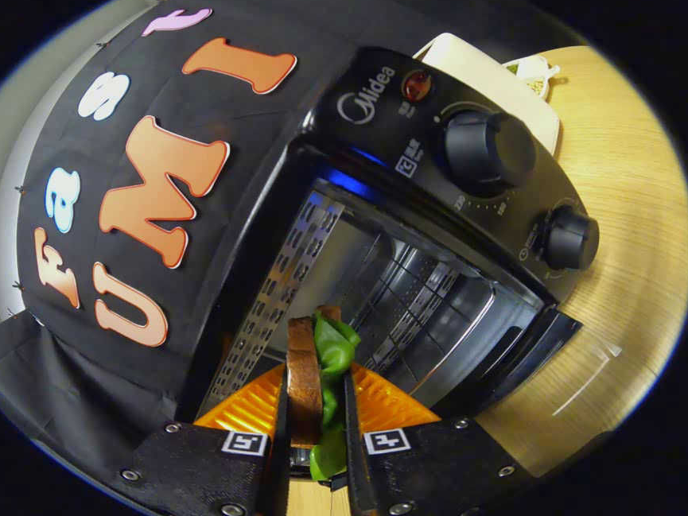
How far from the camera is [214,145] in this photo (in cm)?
45.0

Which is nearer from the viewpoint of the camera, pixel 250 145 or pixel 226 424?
pixel 226 424

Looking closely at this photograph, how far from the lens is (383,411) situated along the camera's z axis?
8.9 centimetres

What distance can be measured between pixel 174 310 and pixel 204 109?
58.0 centimetres

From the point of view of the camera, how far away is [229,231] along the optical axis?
1.705ft

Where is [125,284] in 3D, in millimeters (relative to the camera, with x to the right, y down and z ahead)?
(-593, 83, 523)

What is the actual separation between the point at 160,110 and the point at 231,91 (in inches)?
7.41

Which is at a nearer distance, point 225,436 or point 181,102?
point 225,436

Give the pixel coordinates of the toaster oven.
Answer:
[406, 225]

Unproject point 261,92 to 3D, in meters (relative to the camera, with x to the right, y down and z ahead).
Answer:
(-0.164, -0.406, 0.425)

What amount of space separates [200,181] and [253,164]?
126 mm

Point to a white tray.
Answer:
(493, 78)

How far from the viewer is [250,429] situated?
2.85 inches

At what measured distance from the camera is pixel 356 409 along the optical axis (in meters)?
0.090

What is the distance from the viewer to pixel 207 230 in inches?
20.14

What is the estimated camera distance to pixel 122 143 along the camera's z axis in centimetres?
40.5

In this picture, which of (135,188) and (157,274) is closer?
(135,188)

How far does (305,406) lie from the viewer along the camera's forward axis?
3.80 inches

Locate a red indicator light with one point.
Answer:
[417,84]

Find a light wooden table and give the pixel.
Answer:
(628,201)

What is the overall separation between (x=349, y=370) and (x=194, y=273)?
55.1 centimetres

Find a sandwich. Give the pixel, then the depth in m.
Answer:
(314, 376), 0.108 m
